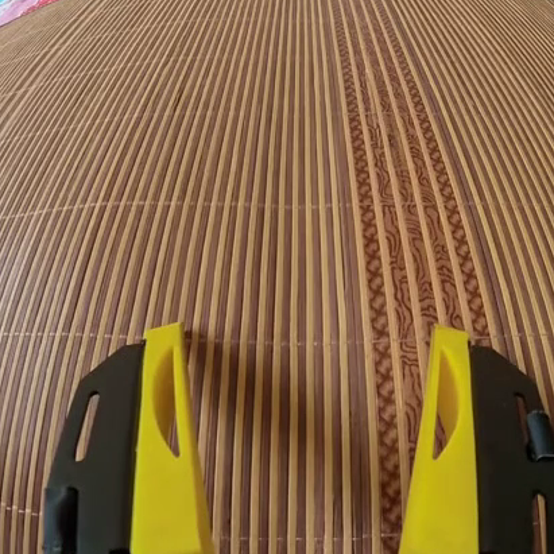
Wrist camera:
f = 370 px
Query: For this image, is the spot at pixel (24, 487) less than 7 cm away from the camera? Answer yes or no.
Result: no
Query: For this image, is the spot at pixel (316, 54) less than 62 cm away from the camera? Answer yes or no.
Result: yes
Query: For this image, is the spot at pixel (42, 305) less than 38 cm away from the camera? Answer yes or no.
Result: yes
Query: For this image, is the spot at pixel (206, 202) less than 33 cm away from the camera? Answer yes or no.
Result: yes
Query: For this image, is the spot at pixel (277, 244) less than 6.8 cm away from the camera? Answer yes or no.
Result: no
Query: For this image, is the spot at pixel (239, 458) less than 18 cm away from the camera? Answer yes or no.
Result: yes
